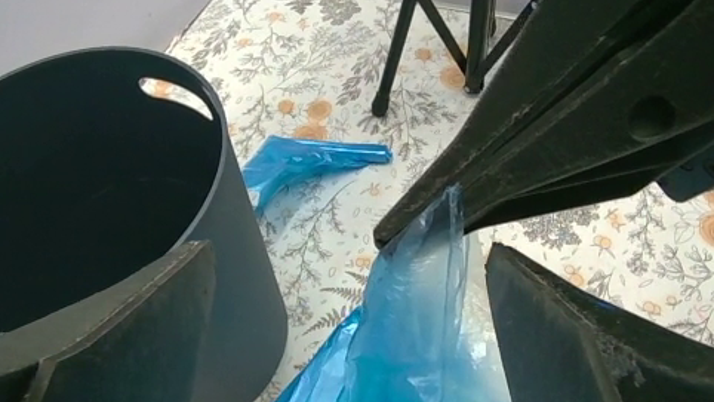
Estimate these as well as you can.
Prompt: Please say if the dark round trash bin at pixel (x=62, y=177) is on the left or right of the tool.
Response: The answer is left.

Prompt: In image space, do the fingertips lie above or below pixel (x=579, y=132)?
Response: In the picture, the fingertips are below pixel (x=579, y=132).

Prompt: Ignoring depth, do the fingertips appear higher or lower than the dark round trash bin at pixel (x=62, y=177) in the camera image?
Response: In the camera image, the fingertips appear lower than the dark round trash bin at pixel (x=62, y=177).

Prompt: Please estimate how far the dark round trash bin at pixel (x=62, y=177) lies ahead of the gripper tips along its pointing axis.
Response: Something like 18.9 cm.

